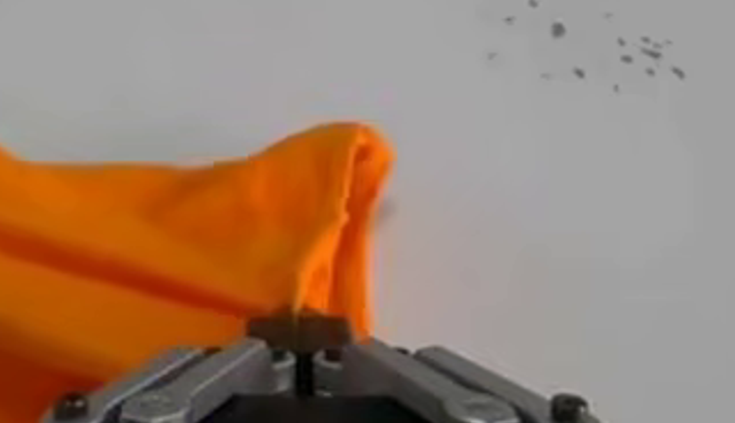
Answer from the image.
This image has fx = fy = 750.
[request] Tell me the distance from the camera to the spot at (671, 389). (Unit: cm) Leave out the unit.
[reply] 29.7
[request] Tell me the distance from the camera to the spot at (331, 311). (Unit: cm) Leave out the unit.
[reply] 28.7
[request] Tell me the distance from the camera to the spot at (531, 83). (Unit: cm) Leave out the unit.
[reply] 41.9
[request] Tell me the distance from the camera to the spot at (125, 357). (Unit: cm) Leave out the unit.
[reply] 25.6
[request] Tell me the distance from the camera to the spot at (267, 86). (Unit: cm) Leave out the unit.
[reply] 37.3
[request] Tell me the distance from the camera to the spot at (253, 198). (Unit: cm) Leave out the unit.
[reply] 28.7
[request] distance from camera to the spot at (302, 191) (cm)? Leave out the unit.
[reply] 28.8
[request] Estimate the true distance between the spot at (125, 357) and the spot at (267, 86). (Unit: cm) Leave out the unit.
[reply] 16.6
